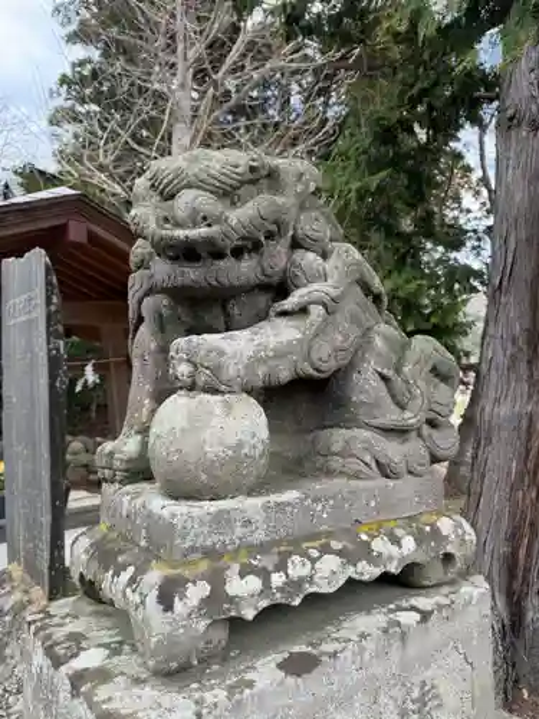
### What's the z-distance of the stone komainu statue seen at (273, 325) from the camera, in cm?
Roughly 229.4 cm.

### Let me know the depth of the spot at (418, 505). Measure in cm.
I'd say 238.3 cm.

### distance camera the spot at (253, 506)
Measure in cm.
212.5 cm or so.

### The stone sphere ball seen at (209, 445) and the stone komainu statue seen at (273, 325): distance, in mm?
~346 mm

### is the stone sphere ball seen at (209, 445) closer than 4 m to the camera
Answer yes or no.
Yes

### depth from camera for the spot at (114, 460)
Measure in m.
Close to 2.399 m.

